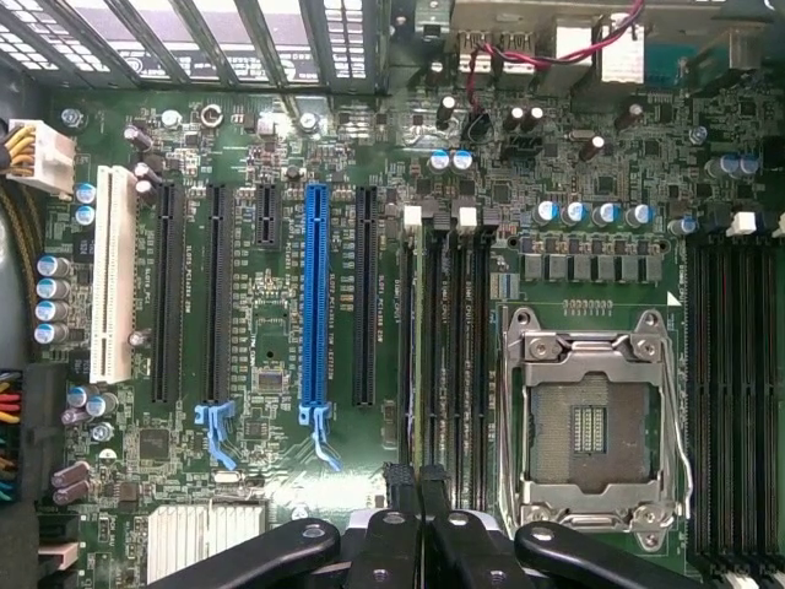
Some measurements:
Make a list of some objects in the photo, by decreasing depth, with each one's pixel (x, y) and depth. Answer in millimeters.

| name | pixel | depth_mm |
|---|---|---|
| black PCI slot | [366, 246] | 203 |
| cylindrical capacitor | [572, 214] | 202 |
| cylindrical capacitor | [640, 215] | 202 |
| cylindrical capacitor | [604, 215] | 202 |
| cylindrical capacitor | [543, 212] | 202 |
| black PCI slot | [218, 263] | 201 |
| cylindrical capacitor | [438, 162] | 201 |
| cylindrical capacitor | [593, 146] | 200 |
| cylindrical capacitor | [633, 113] | 200 |
| cylindrical capacitor | [461, 161] | 200 |
| cylindrical capacitor | [513, 119] | 199 |
| black PCI slot | [169, 237] | 196 |
| cylindrical capacitor | [79, 471] | 194 |
| cylindrical capacitor | [49, 265] | 193 |
| blue PCI slot | [314, 409] | 193 |
| cylindrical capacitor | [47, 288] | 193 |
| cylindrical capacitor | [101, 405] | 192 |
| cylindrical capacitor | [45, 311] | 192 |
| white PCI slot | [115, 207] | 190 |
| cylindrical capacitor | [65, 496] | 188 |

